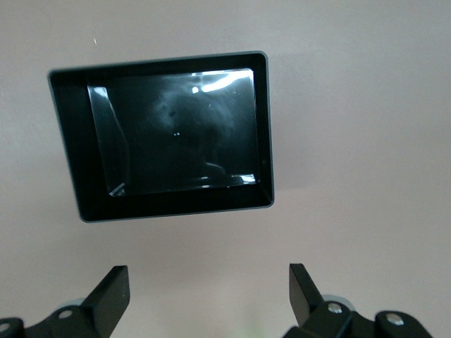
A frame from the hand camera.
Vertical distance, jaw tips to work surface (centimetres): 37.0
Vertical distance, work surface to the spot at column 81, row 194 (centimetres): 7.9
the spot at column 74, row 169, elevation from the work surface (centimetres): 8.2
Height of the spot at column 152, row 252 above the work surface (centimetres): 0.0
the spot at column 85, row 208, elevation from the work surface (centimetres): 8.1
